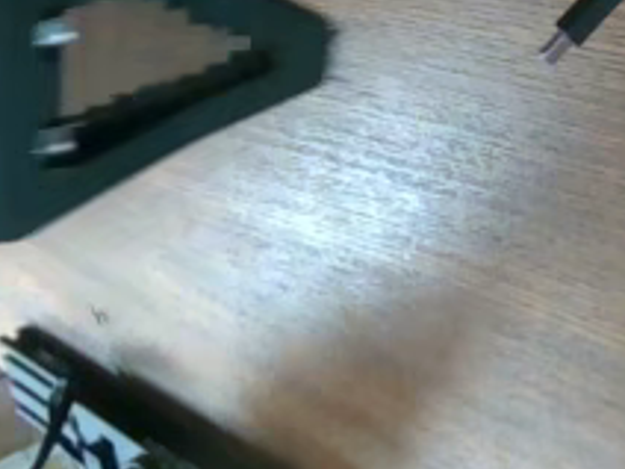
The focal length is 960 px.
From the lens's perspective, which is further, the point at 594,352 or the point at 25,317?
the point at 25,317

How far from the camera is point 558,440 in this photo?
1.074 ft

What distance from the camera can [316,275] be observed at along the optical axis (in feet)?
1.308

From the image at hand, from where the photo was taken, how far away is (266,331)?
443 mm

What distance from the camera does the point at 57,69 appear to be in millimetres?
176

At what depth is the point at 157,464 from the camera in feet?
1.682

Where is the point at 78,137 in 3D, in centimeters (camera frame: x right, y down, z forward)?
(-4.4, -1.8, 18.8)

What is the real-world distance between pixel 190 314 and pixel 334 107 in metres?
0.178

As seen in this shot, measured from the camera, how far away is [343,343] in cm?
40.2

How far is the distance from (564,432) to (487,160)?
0.099 m

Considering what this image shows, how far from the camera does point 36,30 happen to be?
0.168 meters

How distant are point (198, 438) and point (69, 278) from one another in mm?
129

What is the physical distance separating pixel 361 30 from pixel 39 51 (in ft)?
0.573

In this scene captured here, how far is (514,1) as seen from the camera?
277mm

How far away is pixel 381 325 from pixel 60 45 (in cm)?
22.8

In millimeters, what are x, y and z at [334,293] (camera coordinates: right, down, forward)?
(10, 24, 395)

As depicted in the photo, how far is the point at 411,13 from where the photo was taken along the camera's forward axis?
0.309 m

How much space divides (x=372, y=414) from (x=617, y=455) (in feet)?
0.402

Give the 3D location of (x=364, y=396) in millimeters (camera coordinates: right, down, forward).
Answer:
(23, 69, 405)
